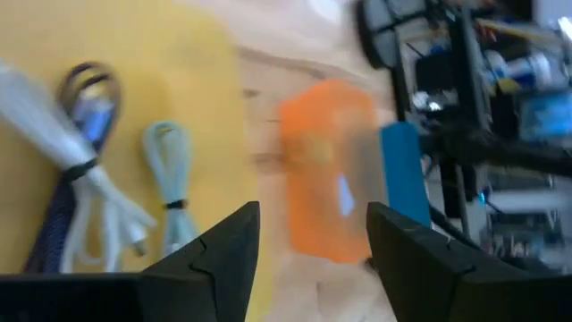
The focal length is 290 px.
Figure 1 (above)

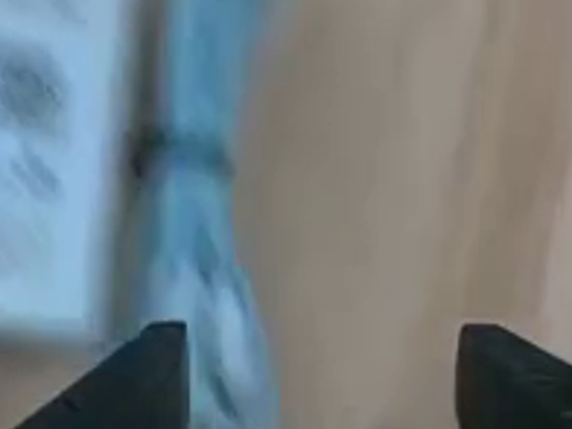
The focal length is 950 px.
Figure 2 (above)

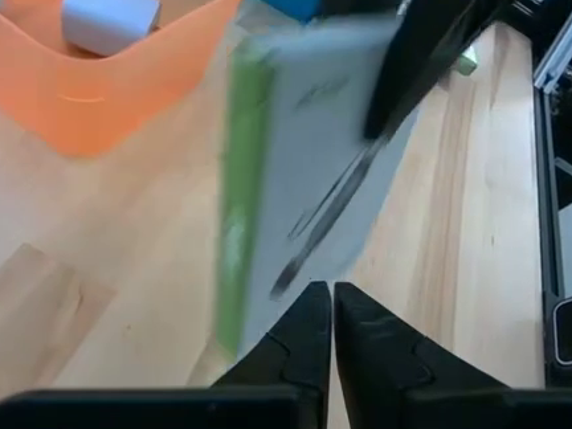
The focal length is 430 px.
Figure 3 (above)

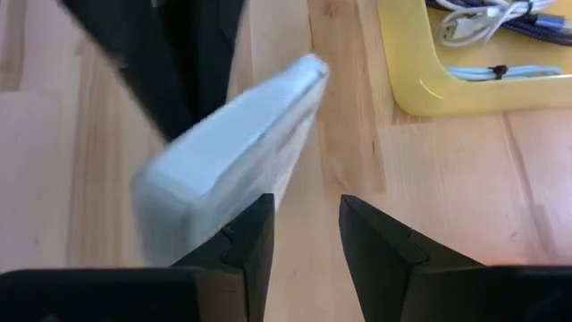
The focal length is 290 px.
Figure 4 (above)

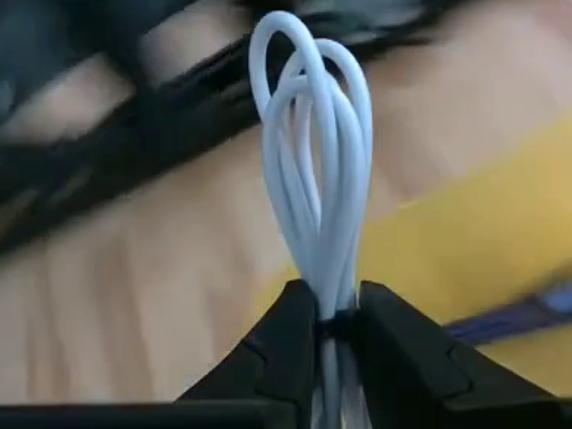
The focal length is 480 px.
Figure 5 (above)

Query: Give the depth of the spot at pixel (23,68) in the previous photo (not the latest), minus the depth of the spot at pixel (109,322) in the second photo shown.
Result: 3.8 centimetres.
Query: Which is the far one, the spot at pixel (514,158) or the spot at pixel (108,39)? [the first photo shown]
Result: The spot at pixel (514,158).
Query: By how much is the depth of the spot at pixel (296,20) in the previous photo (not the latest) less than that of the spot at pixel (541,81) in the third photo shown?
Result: 23.1 centimetres.
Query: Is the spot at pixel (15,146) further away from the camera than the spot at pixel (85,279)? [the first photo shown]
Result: Yes.
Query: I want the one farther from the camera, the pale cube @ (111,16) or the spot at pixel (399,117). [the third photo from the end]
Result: The pale cube @ (111,16).
